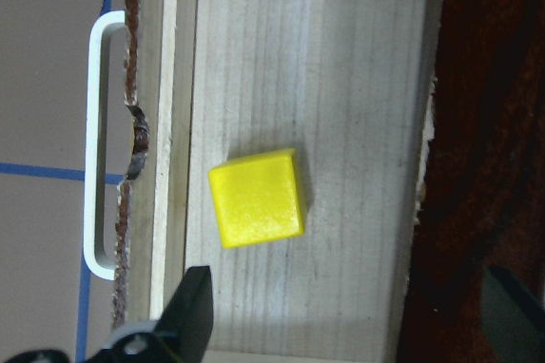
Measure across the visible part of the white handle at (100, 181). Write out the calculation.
Physical span: about 15.8 cm
Opposite edges: (97, 274), (107, 13)
Apparent span = sqrt((107 - 97)^2 + (274 - 13)^2) = 261 px
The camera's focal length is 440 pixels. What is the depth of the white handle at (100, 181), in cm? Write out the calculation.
Depth = focal length * physical span / apparent span = 440 * 15.8 / 261 = 26.6 cm
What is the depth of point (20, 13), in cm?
40.7
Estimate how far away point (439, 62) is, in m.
0.21
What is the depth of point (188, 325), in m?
0.12
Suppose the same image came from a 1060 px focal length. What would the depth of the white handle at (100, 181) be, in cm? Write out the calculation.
Depth = focal length * physical span / apparent span = 1060 * 15.8 / 261 = 64.2 cm
